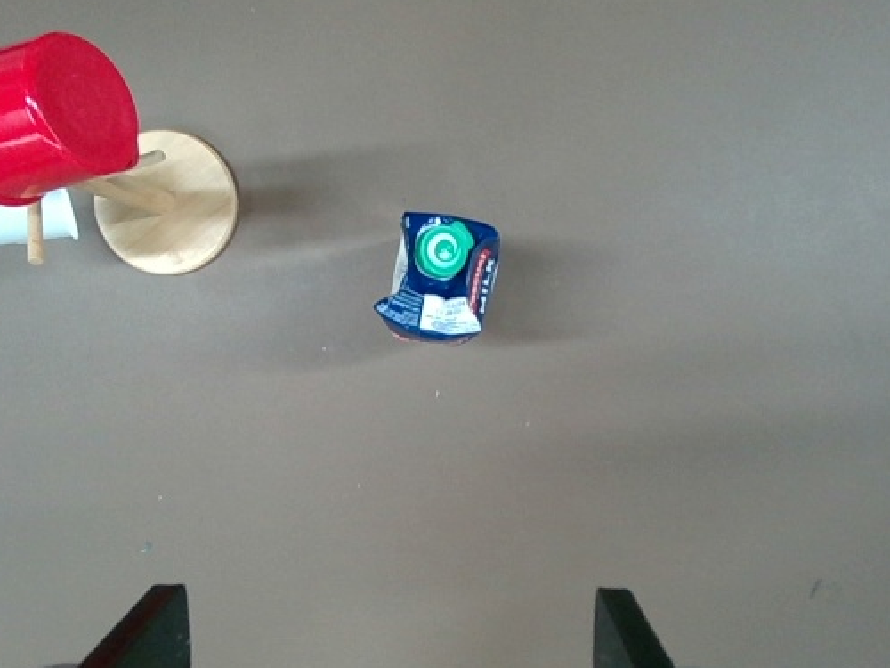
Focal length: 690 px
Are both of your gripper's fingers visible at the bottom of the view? Yes, both fingers show at the bottom edge.
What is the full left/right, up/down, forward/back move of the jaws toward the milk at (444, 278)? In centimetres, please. Move 1.6 cm to the right, 9.4 cm up and 26.2 cm forward.
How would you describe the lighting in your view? Fairly even, with soft shadows
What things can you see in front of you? Milk carton, wooden mug stand, red mug, pale cup
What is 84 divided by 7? 12
